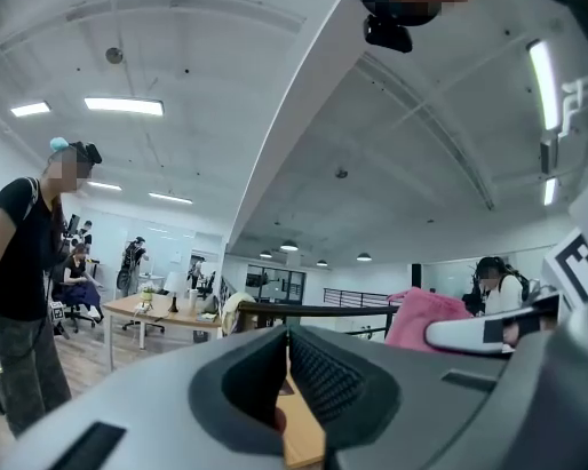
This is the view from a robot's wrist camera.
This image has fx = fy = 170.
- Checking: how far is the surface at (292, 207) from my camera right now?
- Approx. 488 centimetres
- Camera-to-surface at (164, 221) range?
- Approx. 446 centimetres
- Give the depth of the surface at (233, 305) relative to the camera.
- Approx. 108 centimetres
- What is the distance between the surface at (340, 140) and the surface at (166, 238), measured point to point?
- Approx. 518 centimetres
